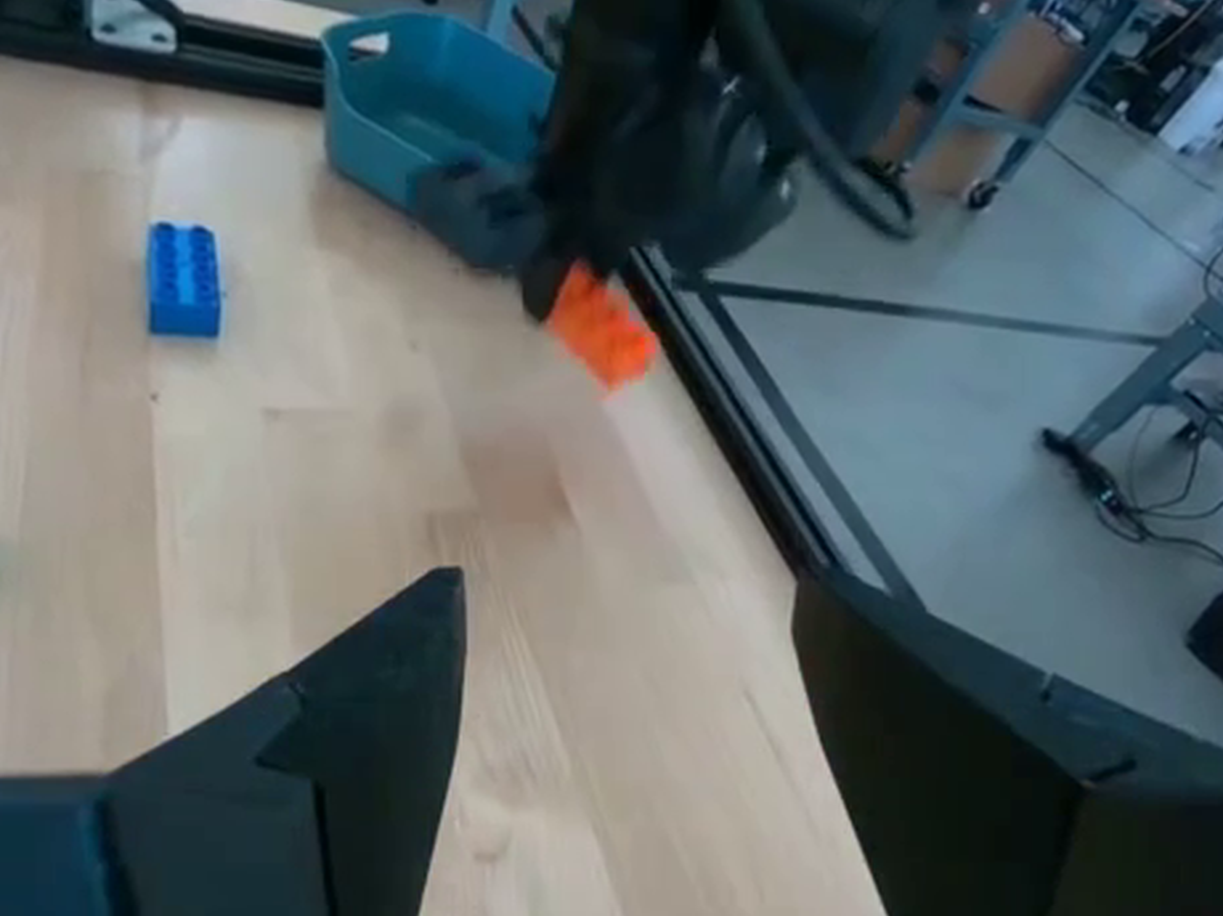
(1) Is the blue block at pixel (181, 261) lost if only the right half of the frame is kept?
Solution: yes
(2) Say the blue block at pixel (181, 261) is blown leftward. Does it drift toward the edge or the middle of the image?
Solution: the edge
